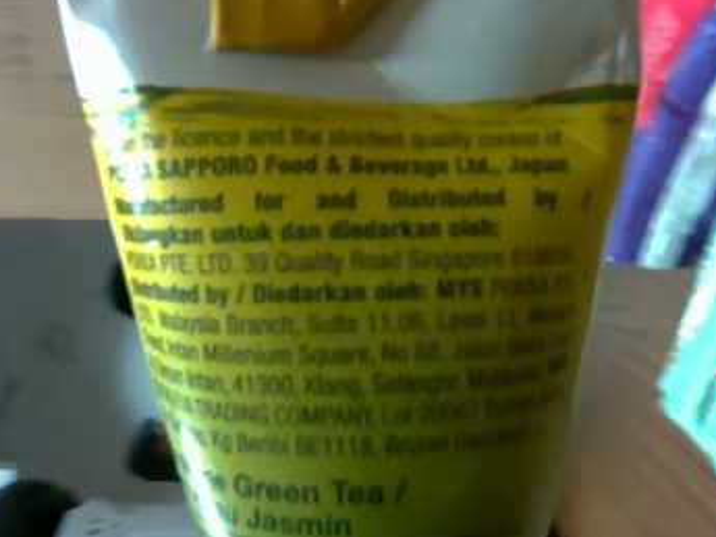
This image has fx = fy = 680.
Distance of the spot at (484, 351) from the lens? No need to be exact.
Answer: approx. 0.06 m
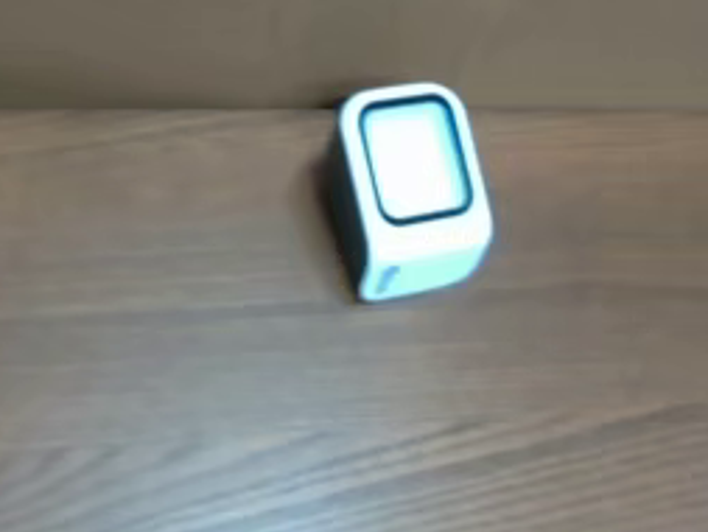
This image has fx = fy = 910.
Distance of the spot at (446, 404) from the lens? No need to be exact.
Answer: approx. 0.62 m
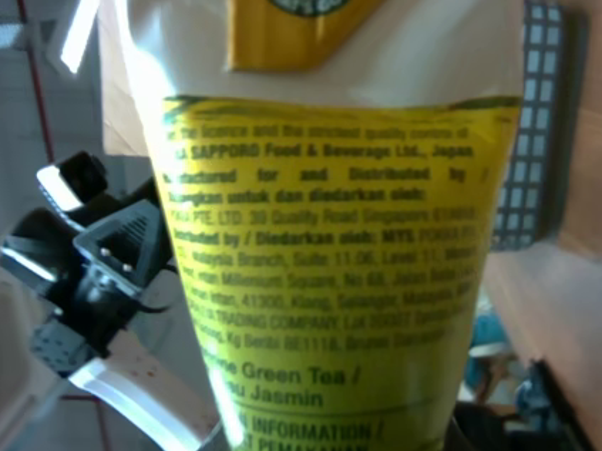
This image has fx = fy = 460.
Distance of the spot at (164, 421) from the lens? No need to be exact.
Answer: approx. 0.52 m
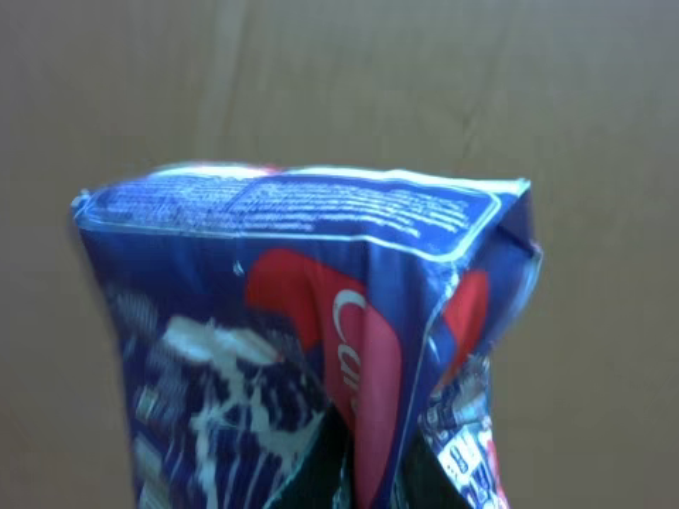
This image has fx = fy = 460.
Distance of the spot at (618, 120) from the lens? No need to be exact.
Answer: approx. 0.25 m
